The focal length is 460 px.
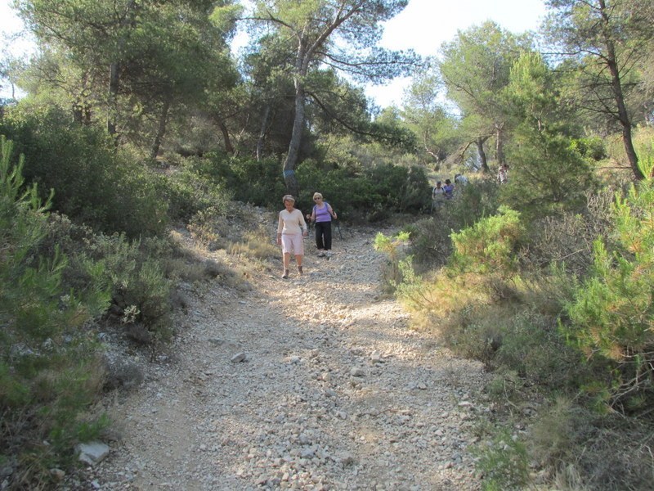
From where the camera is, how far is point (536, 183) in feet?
23.3

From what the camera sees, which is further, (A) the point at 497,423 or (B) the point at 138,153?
(B) the point at 138,153

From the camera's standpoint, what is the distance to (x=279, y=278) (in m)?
8.64

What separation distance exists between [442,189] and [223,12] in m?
9.10

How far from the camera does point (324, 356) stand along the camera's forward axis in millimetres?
5184

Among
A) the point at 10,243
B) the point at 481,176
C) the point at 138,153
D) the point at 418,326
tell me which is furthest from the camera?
the point at 481,176

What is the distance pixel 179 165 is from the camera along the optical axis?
60.8ft

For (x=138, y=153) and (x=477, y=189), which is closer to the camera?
(x=477, y=189)

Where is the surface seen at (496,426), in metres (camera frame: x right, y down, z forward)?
(1.35, 1.45, 3.69)

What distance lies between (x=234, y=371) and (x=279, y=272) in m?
4.27

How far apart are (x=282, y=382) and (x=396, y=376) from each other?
1.14m

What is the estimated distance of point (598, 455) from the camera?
296cm

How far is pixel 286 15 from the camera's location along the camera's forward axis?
14453 mm

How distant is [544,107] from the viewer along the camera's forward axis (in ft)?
22.7

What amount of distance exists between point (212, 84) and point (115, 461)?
14.8 meters

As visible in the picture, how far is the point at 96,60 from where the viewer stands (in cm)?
1262

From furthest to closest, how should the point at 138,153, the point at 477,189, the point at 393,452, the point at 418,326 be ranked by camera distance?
the point at 138,153
the point at 477,189
the point at 418,326
the point at 393,452

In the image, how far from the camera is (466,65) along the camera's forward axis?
85.3 feet

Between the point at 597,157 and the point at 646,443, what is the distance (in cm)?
735

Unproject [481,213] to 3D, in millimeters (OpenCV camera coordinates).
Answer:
(2830, -593, 8492)

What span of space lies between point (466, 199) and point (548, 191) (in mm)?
2734

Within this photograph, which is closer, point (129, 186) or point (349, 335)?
point (349, 335)

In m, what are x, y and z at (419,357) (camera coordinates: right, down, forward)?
(1.00, 1.20, 4.99)
